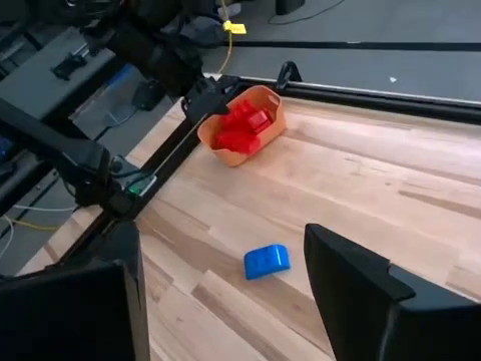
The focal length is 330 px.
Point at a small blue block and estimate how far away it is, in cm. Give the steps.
Location: (268, 259)
Endpoints: (245, 266), (288, 254)
Size in the image = √((288 − 245)² + (266 − 254)²) = 45 px
True size ≈ 6.1 cm
Depth = focal length × true size / size in the image = 330 × 6.1 / 45 = 44.7 cm
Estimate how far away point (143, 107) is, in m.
2.772
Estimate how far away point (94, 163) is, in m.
0.547
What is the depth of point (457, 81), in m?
1.604
